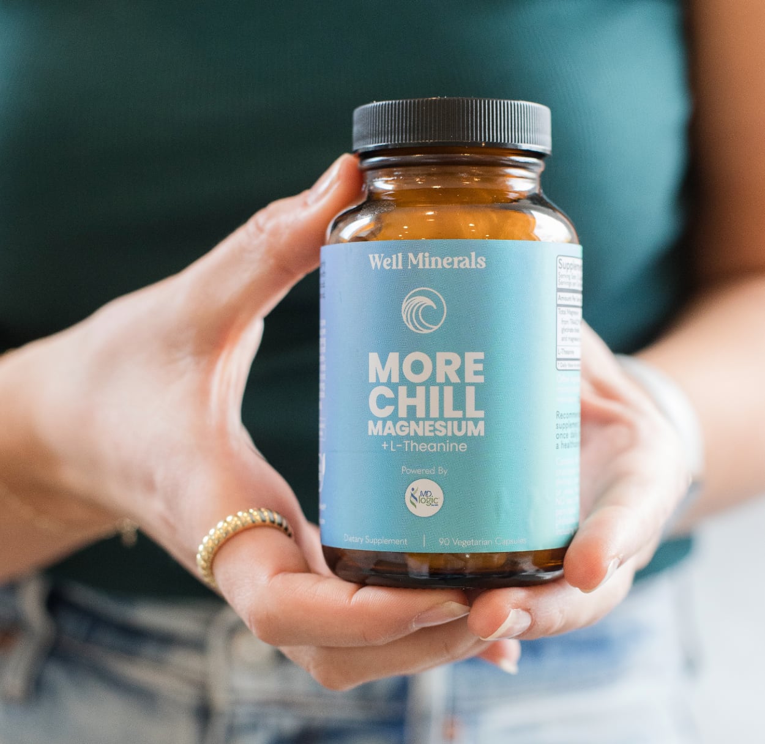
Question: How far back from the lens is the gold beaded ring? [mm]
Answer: The camera is 345mm from the gold beaded ring.

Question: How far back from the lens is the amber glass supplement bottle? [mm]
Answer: The camera is 322mm from the amber glass supplement bottle.

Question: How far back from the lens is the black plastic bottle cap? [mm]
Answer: The camera is 326mm from the black plastic bottle cap.

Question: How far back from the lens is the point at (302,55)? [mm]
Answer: The camera is 408mm from the point at (302,55).

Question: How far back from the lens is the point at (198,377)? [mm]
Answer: The camera is 372mm from the point at (198,377).

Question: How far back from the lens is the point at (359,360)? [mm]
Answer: The camera is 330mm from the point at (359,360).

